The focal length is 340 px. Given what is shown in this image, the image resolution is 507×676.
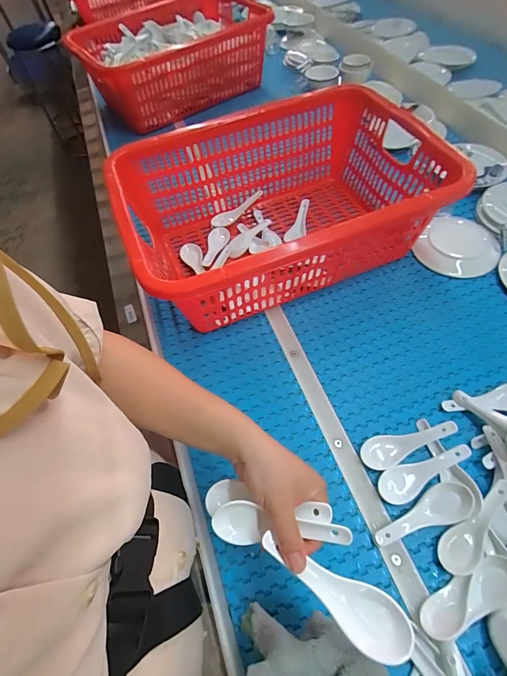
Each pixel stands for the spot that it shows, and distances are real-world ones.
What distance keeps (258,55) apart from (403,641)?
132.5 centimetres

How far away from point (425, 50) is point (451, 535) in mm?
1315

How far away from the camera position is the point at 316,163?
0.740 metres

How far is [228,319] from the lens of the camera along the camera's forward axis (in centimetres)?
58.0

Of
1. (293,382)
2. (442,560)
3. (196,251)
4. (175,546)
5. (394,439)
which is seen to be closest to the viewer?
(175,546)

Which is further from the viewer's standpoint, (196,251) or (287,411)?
(196,251)

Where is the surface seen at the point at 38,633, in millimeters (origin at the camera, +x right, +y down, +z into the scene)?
(-100, 137, 157)

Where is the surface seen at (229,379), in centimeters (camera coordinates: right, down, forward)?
(-3.8, 6.6, 54.1)

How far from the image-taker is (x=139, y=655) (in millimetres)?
242

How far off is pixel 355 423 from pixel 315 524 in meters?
0.223

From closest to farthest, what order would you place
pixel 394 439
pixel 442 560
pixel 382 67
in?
pixel 442 560
pixel 394 439
pixel 382 67

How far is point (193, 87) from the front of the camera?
95.3 centimetres

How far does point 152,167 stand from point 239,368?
0.408 m

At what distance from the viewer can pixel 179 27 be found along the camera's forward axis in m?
0.962

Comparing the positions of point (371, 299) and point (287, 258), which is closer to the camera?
point (287, 258)

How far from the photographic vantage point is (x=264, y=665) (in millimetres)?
274

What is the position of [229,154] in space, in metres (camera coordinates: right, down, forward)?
(-0.047, -0.356, 0.656)

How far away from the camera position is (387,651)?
0.802ft

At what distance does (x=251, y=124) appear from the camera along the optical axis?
636 millimetres

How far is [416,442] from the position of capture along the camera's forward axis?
45.2 cm

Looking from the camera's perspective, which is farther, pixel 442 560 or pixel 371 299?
pixel 371 299

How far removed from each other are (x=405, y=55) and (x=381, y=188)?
725 millimetres

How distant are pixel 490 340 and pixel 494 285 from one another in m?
0.115
